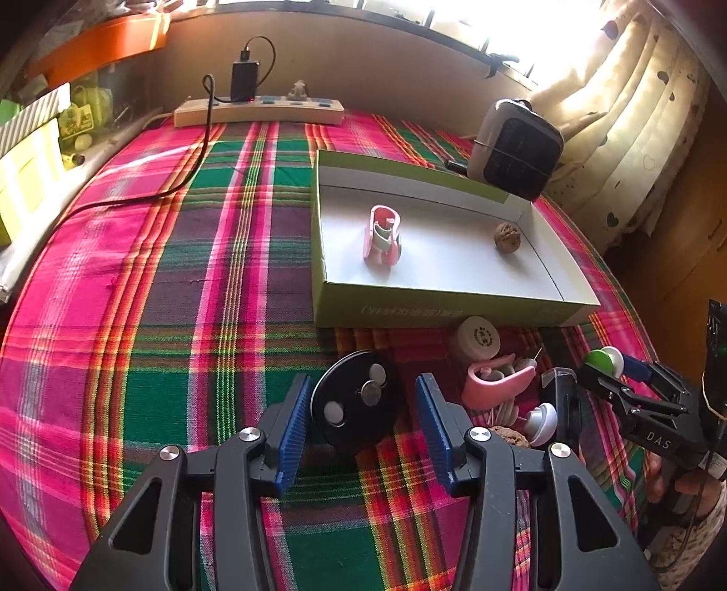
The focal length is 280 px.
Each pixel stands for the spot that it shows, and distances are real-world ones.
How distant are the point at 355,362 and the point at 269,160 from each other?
227mm

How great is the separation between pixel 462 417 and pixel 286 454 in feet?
0.193

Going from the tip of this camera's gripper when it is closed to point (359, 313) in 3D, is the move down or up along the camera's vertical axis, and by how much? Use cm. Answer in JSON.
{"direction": "up", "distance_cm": 3.3}

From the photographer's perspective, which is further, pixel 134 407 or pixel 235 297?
pixel 235 297

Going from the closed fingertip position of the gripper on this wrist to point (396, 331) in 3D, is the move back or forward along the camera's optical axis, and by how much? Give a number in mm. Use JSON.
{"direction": "forward", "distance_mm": 26}

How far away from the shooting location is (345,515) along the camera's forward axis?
9.6cm

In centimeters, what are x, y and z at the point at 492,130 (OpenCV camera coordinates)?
(15.3, -21.3, 25.8)

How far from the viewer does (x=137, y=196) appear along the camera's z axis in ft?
0.556

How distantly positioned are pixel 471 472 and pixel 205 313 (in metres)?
0.141

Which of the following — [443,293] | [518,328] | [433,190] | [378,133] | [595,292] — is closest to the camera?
[443,293]

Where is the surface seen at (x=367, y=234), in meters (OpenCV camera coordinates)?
(0.002, -0.049, 0.181)

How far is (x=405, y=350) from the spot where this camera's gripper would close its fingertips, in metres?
0.034

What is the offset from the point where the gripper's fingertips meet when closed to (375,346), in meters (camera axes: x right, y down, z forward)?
(0.007, -0.015, 0.018)

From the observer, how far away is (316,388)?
106 millimetres

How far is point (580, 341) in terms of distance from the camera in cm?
20.3

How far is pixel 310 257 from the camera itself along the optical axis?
0.571ft

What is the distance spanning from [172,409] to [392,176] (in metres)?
0.235

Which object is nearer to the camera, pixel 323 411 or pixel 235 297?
pixel 323 411

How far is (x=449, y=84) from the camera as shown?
0.427 m

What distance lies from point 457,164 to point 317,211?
11.43 inches

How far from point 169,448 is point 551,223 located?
484 mm

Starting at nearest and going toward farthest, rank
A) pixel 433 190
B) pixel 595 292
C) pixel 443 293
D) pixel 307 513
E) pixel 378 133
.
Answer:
pixel 307 513
pixel 443 293
pixel 433 190
pixel 595 292
pixel 378 133

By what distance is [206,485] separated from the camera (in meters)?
0.061

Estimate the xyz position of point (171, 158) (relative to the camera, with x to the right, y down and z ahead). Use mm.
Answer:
(-205, -161, 214)

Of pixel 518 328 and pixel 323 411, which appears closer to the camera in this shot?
pixel 323 411

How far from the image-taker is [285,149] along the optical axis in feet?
0.859

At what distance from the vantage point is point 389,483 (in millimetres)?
108
